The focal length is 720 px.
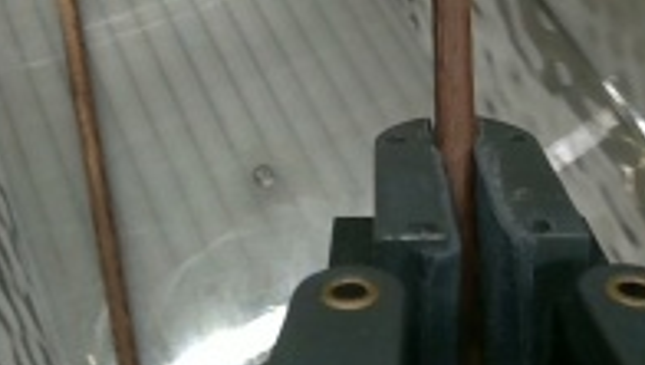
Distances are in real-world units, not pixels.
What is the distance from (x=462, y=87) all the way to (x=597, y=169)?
0.324 ft

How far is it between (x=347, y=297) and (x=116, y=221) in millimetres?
168

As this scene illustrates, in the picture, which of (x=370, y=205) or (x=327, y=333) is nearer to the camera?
(x=327, y=333)

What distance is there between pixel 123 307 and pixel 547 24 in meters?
0.143

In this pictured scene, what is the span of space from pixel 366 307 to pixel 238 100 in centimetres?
18.4

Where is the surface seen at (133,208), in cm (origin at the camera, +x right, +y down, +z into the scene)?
(-5.9, 0.8, 23.2)

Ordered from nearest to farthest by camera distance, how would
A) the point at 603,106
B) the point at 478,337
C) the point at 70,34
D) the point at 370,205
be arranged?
1. the point at 478,337
2. the point at 603,106
3. the point at 370,205
4. the point at 70,34

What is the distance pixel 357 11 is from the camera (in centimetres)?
26.3

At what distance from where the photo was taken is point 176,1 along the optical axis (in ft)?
0.868

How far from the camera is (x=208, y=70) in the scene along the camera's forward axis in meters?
0.253

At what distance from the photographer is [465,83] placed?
10.3cm

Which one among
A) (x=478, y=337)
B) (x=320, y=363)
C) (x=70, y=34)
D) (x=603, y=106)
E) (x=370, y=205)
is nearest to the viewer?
(x=320, y=363)

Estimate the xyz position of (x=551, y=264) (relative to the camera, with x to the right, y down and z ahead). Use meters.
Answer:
(0.025, 0.009, 0.075)

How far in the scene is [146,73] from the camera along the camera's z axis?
0.826 ft

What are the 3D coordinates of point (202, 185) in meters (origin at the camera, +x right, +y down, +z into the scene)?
(-0.038, 0.001, 0.235)

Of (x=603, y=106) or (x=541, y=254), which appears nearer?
(x=541, y=254)

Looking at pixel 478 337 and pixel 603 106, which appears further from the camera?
pixel 603 106

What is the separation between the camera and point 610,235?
0.629 ft

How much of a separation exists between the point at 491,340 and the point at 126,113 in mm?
187

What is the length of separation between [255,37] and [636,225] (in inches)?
5.76

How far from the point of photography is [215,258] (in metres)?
0.225

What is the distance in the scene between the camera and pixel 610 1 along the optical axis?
0.667 ft

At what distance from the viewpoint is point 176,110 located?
0.807 feet
